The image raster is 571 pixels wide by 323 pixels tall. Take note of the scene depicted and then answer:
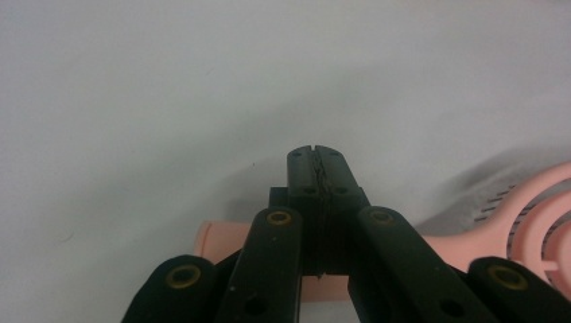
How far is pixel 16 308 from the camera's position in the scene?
0.432 ft

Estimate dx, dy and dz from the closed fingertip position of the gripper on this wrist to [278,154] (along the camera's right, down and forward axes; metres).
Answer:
(-0.013, -0.011, 0.031)

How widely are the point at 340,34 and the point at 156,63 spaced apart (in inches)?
4.13

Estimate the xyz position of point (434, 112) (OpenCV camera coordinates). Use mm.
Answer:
(74, -25, 145)

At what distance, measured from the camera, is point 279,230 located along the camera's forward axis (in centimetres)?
6.7

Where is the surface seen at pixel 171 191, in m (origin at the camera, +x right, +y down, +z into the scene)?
(-0.056, 0.015, 0.143)

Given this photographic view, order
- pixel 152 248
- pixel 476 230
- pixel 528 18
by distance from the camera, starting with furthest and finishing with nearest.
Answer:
pixel 528 18 > pixel 152 248 > pixel 476 230

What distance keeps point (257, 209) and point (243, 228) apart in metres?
0.041

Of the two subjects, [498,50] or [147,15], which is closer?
[498,50]

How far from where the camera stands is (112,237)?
138 millimetres

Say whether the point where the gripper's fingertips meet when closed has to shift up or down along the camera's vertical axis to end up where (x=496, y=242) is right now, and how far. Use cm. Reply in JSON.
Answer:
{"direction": "down", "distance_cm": 1.9}

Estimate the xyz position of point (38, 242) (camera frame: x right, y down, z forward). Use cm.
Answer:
(-11.9, 3.9, 14.0)

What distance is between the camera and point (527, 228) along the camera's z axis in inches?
3.92

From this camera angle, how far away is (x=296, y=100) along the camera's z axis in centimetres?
15.2

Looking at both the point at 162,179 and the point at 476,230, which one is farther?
the point at 162,179

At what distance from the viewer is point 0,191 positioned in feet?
0.490

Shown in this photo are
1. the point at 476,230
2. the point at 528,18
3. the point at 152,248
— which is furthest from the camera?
the point at 528,18

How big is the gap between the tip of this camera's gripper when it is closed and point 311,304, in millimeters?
51

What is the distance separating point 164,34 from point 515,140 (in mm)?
195

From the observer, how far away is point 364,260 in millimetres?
68

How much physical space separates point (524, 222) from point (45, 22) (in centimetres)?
26.9

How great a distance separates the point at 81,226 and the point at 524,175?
210 millimetres

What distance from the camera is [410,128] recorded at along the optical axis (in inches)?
5.65

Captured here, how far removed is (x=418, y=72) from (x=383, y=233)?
0.116 meters

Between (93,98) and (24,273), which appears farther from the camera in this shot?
(93,98)

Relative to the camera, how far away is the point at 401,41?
159 mm

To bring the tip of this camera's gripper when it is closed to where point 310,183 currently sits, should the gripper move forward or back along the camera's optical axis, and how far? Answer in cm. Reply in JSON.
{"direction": "back", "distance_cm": 3.0}
